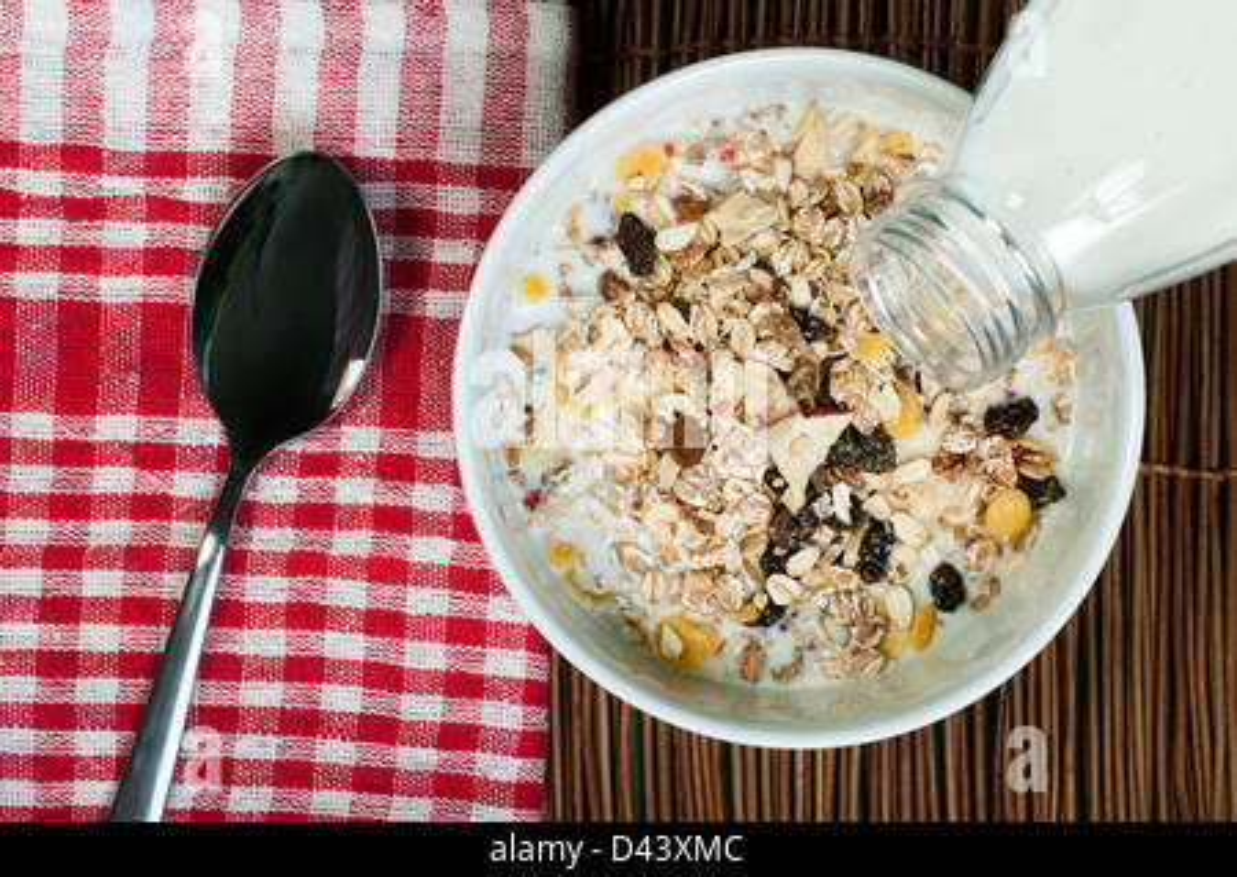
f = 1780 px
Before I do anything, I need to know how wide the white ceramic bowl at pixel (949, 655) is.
15.2 cm
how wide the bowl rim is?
14.8 cm
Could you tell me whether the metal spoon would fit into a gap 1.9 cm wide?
no
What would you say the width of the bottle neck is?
4.0 cm
